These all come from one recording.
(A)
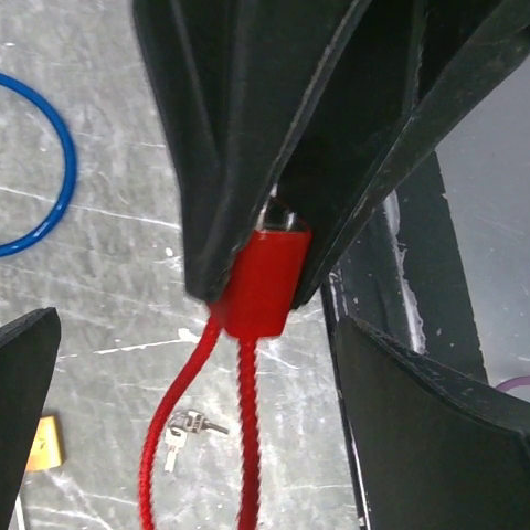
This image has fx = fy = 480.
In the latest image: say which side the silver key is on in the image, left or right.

left

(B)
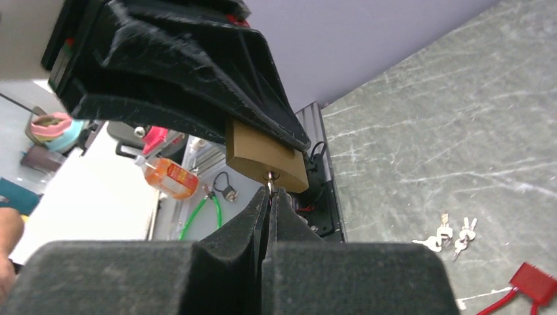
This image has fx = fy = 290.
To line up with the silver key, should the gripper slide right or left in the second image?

right

